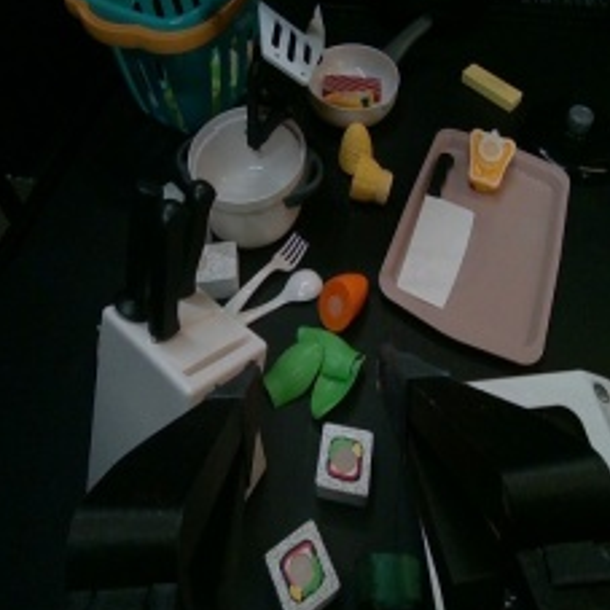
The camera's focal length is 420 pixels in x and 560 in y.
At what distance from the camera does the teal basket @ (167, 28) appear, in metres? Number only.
0.413

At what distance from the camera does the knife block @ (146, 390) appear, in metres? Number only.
0.240

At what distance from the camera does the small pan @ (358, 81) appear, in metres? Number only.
0.573

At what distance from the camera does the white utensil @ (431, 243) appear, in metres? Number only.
0.449

